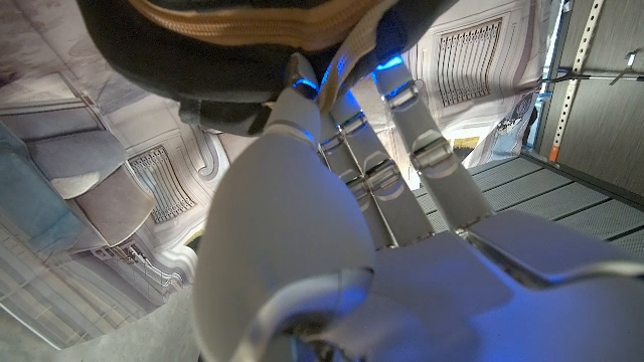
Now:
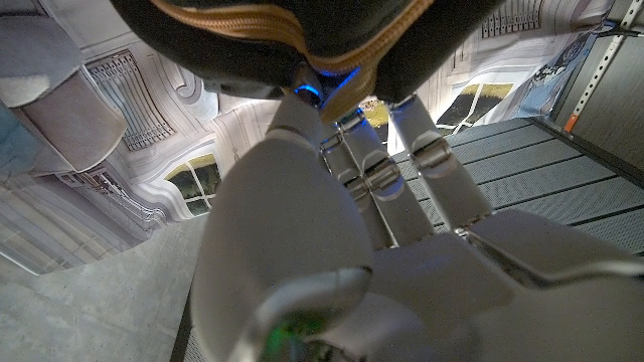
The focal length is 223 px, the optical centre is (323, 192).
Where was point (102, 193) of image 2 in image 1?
[128, 263]
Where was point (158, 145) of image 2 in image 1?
[181, 216]
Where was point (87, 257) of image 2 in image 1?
[106, 327]
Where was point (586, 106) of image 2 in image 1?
[563, 137]
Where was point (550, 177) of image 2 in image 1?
[546, 206]
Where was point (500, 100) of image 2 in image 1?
[472, 149]
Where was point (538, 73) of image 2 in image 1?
[500, 125]
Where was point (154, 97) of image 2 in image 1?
[180, 178]
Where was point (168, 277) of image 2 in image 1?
[178, 342]
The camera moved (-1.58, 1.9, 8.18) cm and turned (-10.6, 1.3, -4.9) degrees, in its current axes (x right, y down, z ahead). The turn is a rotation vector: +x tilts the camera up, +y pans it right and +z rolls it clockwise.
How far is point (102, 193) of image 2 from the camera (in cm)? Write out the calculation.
Same point in image 1: (128, 263)
Lens distortion: small
With the camera's turn undone = (128, 263) rotated by (10.6, -1.3, 4.9) degrees = (122, 204)
Disparity in x = 122 − 102 = 20 px
Pixels from centre = 122 − 323 = -201 px
Depth = (focal length × move right − pixels from centre × move ahead) ÷ disparity = (223 × (-1.58) − (-201) × 8.18) ÷ 20 = (-352.34 − (-1644.18)) ÷ 20 = 1291.84 ÷ 20 = 64.6 cm
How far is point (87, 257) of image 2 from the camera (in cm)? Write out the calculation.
Same point in image 1: (106, 327)
Lens distortion: small, but non-square pixels can throw off triangulation
Depth by eye ≈ 81.3 cm
